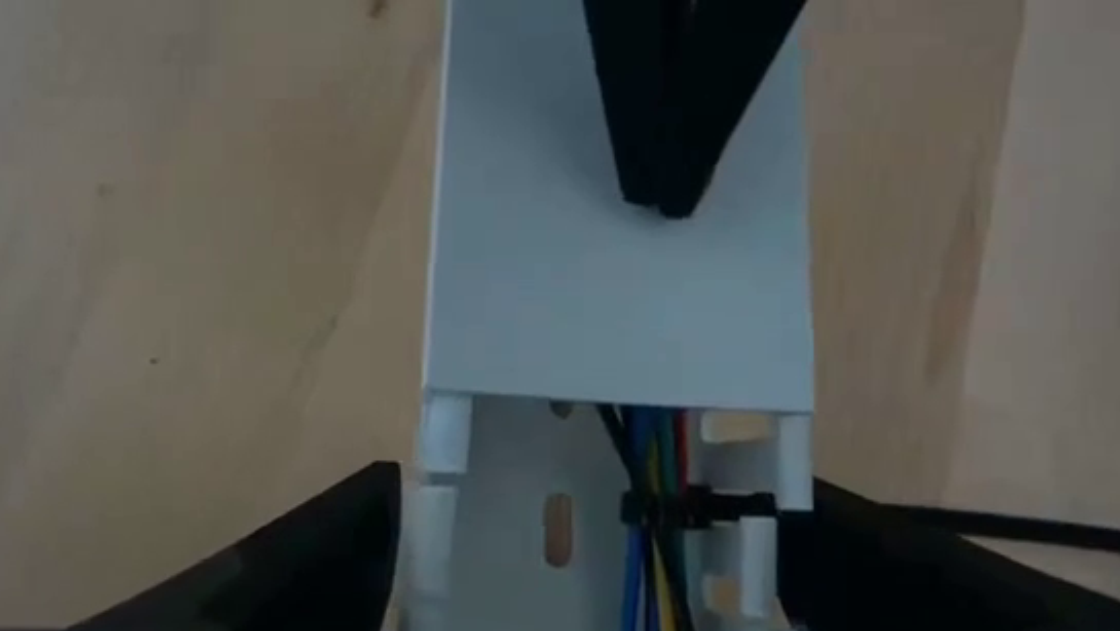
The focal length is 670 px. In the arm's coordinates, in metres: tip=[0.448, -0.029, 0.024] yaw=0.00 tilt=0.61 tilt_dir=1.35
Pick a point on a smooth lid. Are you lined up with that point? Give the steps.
Smooth lid: at (562, 268)
Where the gripper would land if it went straight down: (584, 492)
Error right in the image ≈ -0.011 m
Error up in the image ≈ 0.024 m
Image right, in the arm's axes = (cos(yaw), sin(yaw)) = (cos(0.00), sin(0.00)) = (1.000, 0.000)
Image up, in the arm's axes = (-sin(yaw), cos(yaw)) = (0.000, 1.000)
Move = error right × image right + error up × image up = -0.011 × (1.000, 0.000) + 0.024 × (0.000, 1.000) = (-0.011, 0.024) m
Target = tip + move = (0.448, -0.029) + (-0.011, 0.024) = (0.437, -0.005) m
Length of the move = √((-0.011)² + 0.024²) = 0.026 m
Lined up (within 0.02 m)? 0.026 ≥ 0.02, so no
